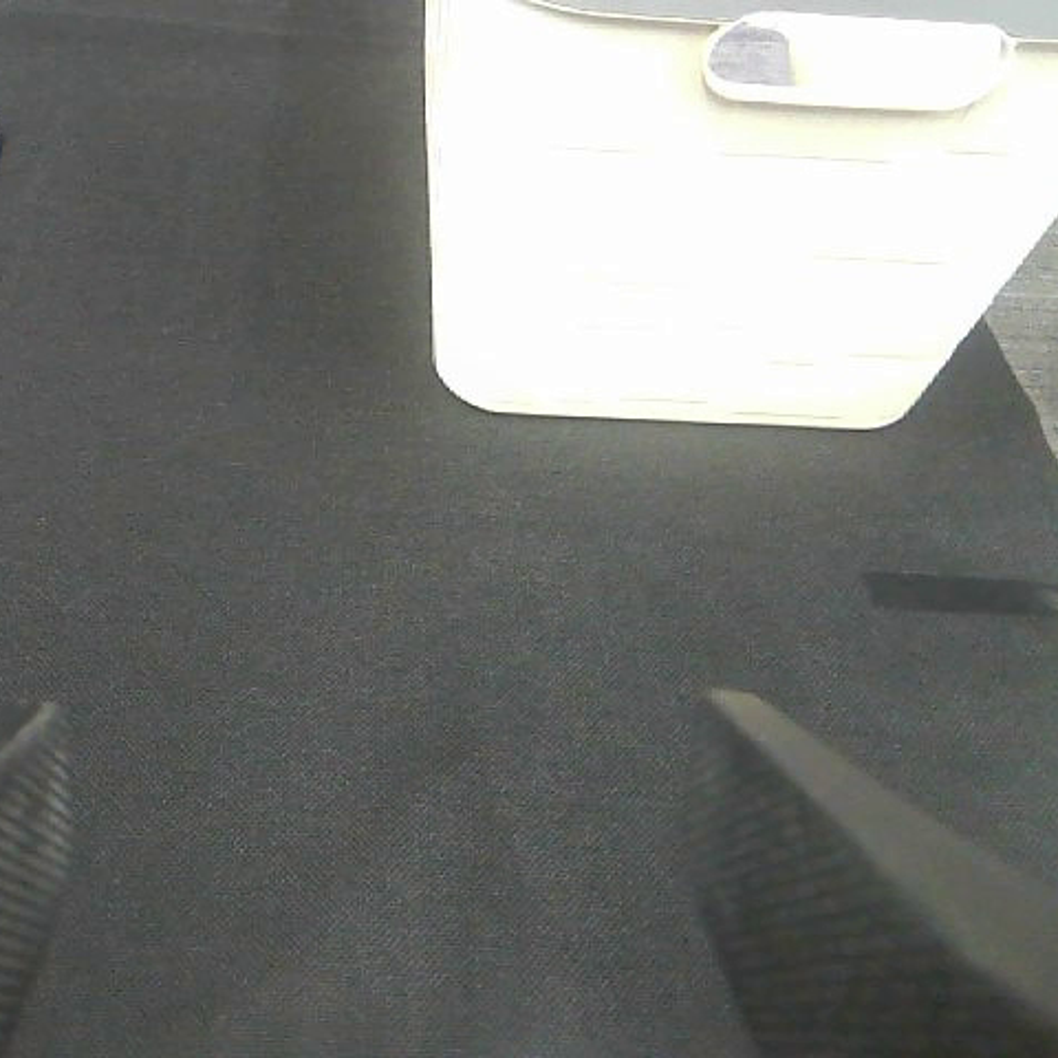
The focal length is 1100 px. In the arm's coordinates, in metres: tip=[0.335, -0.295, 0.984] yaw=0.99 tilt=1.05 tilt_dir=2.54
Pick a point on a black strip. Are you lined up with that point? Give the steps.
Black strip: pixel (968, 591)
Spot straight below the gripper: below the image
Error right in the image ≈ 0.253 m
Error up in the image ≈ 0.194 m
Image right, in the arm's axes = (cos(yaw), sin(yaw)) = (cos(0.99), sin(0.99)) = (0.549, 0.836)
Image up, in the arm's axes = (-sin(yaw), cos(yaw)) = (-0.836, 0.549)
Move = error right × image right + error up × image up = 0.253 × (0.549, 0.836) + 0.194 × (-0.836, 0.549) = (-0.023, 0.318) m
Goal = tip + move = (0.335, -0.295) + (-0.023, 0.318) = (0.312, 0.023) m
Length of the move = √((-0.023)² + 0.318²) = 0.319 m
Lined up (within 0.02 m)? 0.319 ≥ 0.02, so no
